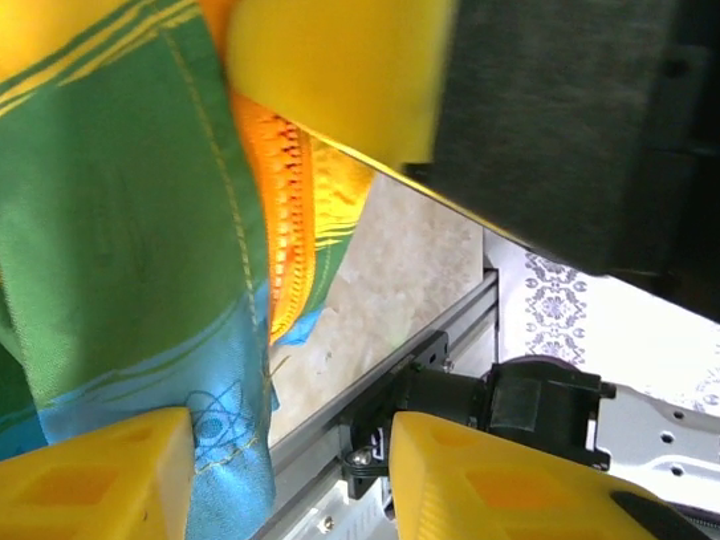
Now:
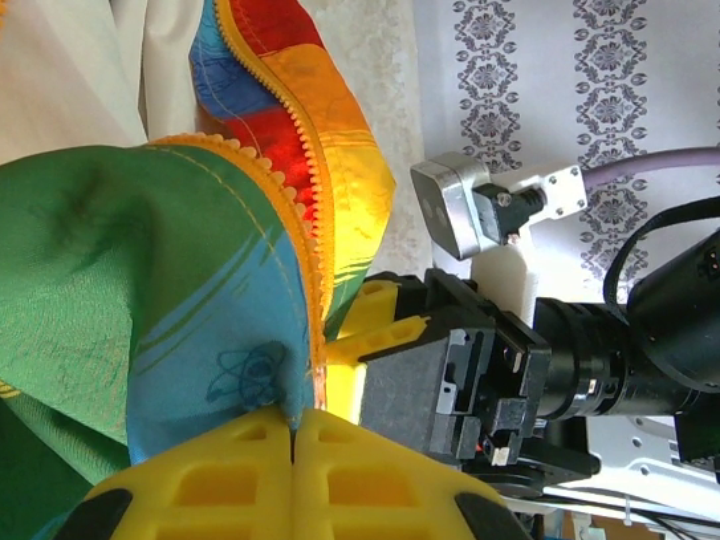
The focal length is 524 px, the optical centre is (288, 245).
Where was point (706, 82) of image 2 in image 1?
out of view
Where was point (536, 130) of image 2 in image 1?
hidden
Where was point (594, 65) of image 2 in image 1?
hidden
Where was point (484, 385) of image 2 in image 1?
moved
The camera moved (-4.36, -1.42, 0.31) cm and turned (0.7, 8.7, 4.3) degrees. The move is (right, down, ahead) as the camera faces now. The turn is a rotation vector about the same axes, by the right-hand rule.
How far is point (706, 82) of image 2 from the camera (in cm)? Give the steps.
Match in image 1: out of view, so can't triangulate
Estimated depth: about 55.3 cm
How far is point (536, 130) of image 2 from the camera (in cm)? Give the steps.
Match in image 1: hidden, so can't triangulate
Estimated depth: about 63.4 cm
